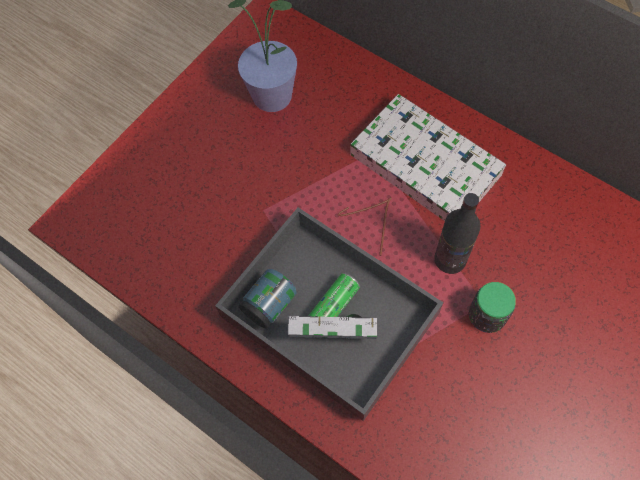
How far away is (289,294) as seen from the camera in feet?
5.21

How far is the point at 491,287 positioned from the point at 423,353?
21.2cm

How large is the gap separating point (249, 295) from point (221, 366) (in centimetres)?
17.3

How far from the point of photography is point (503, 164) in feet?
5.65

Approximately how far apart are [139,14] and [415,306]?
196.0 cm

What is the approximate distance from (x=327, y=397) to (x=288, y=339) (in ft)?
0.51

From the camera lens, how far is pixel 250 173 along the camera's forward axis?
5.892 ft

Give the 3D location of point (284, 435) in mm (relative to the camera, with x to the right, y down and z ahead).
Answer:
(-111, 610, 2233)

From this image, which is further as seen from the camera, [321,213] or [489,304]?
[321,213]

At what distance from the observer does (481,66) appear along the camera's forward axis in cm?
172.8

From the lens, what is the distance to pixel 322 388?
5.035ft

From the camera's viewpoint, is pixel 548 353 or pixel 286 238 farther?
pixel 286 238

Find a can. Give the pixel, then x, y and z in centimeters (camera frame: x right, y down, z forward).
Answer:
(336,297), at (3.7, 12.8, 159.3)

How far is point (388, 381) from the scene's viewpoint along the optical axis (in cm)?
150.8

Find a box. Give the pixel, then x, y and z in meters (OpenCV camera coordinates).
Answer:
(425, 157), at (0.256, -0.200, 1.738)

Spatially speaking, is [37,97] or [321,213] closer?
[321,213]

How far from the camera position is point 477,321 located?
1573 millimetres

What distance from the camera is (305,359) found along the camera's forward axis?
5.218ft

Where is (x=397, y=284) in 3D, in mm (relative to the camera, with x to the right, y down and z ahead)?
(176, 101, 1626)
